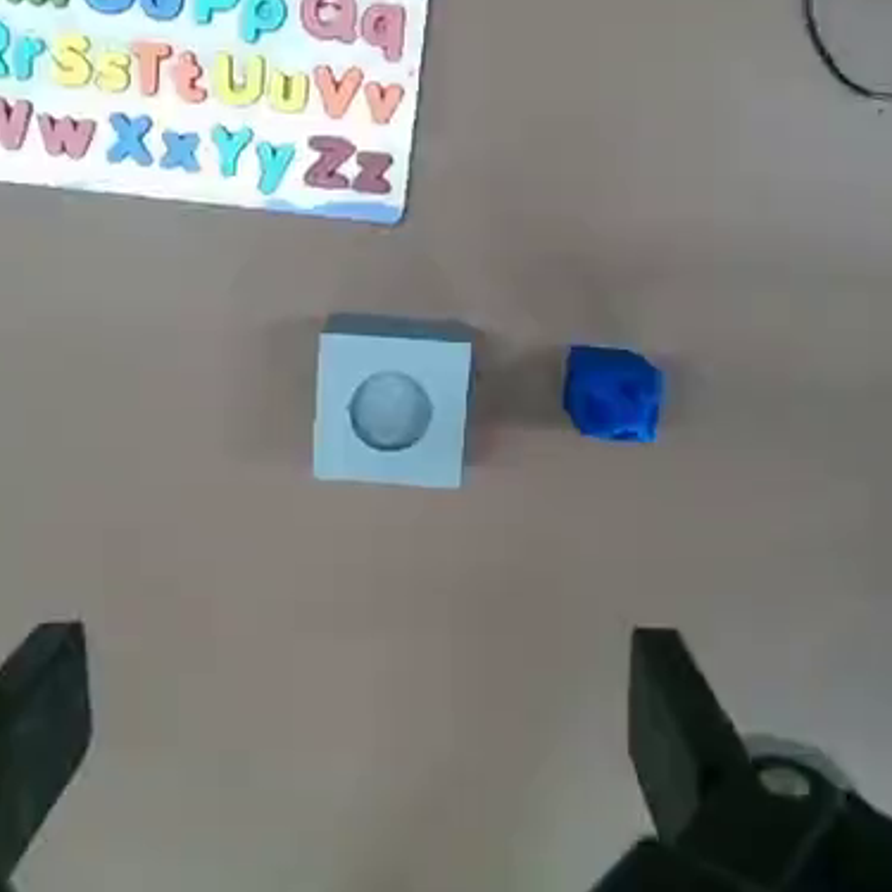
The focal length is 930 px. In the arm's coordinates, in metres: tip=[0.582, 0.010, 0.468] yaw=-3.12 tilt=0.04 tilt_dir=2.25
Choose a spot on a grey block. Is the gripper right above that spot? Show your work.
Grey block: pixel (393, 400)
Spot straight below the gripper: (396, 307)
Error right in the picture: about -0.002 m
Error up in the picture: about -0.049 m
Picture right, in the arm's axes = (cos(yaw), sin(yaw)) = (cos(-3.12), sin(-3.12)) = (-1.000, -0.022)
Picture up, in the arm's axes = (-sin(yaw), cos(yaw)) = (0.022, -1.000)
Move = error right * picture right + error up * picture up = -0.002 * (-1.000, -0.022) + (-0.049) * (0.022, -1.000) = (0.001, 0.049) m
Target = tip + move = (0.582, 0.010) + (0.001, 0.049) = (0.583, 0.059) m
Length of the move = sqrt(0.001^2 + 0.049^2) = 0.049 m
Lined up (within 0.02 m)? 0.049 >= 0.02, so no
